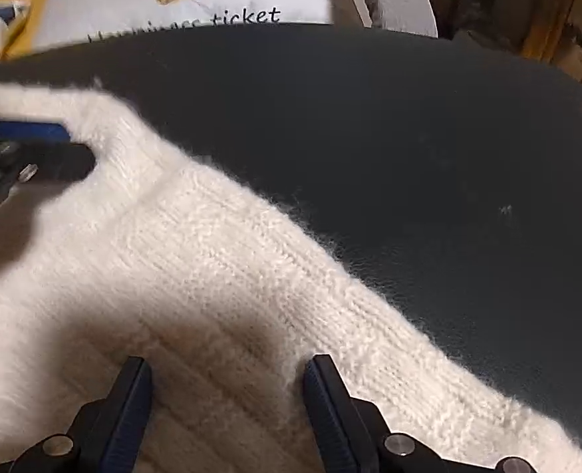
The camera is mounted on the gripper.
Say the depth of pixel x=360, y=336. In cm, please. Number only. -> 13.7
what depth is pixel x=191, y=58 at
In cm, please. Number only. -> 24.5
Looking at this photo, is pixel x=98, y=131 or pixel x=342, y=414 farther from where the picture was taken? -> pixel x=98, y=131
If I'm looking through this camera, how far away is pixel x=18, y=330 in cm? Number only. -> 12.4
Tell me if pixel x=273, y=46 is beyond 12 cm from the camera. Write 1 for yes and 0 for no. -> 1
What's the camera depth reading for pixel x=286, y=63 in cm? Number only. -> 24.3
